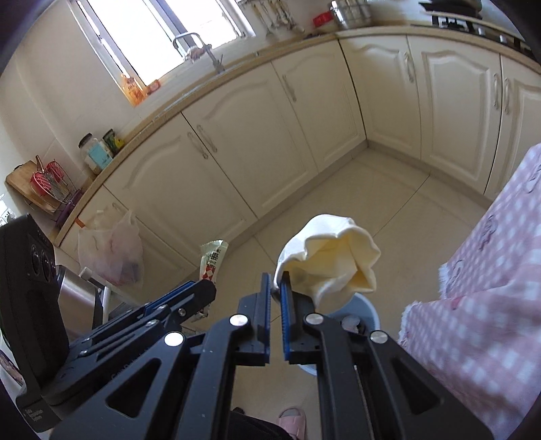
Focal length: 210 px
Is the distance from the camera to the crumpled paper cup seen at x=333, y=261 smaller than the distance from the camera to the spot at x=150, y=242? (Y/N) Y.
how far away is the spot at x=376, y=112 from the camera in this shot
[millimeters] 929 millimeters from the camera.
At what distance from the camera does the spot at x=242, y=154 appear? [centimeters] About 87.3 centimeters.
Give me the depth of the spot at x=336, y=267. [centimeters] The depth is 9.5 centimeters.
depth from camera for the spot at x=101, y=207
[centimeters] 65.9 centimeters, roughly.
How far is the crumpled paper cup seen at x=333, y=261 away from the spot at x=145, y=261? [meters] Roughly 1.072 meters.
